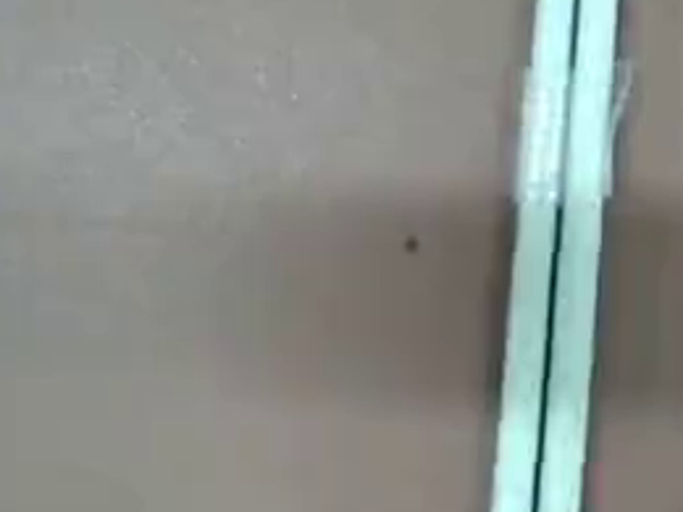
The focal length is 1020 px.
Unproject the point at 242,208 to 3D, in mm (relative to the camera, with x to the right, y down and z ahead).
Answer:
(-13, -6, 150)

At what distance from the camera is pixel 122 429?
0.154m

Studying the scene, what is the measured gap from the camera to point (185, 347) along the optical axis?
6.00 inches

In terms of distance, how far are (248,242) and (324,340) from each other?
1.7cm

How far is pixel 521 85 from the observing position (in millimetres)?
143

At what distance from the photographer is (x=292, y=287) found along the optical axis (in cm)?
14.9

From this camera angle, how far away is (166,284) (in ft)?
0.500

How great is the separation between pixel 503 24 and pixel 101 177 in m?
0.060

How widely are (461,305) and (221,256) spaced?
3.5cm

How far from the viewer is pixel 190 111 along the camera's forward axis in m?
0.151

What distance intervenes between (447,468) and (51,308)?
6.1 centimetres

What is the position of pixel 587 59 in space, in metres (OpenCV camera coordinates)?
(0.034, -0.027, 0.140)

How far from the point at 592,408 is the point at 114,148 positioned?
7.7cm

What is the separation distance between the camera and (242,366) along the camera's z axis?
15.1cm

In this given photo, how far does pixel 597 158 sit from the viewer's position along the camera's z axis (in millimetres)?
141

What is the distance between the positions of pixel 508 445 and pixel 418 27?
0.060 meters

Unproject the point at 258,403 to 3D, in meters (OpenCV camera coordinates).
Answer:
(-0.012, 0.021, 0.151)

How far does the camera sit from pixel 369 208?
0.483ft
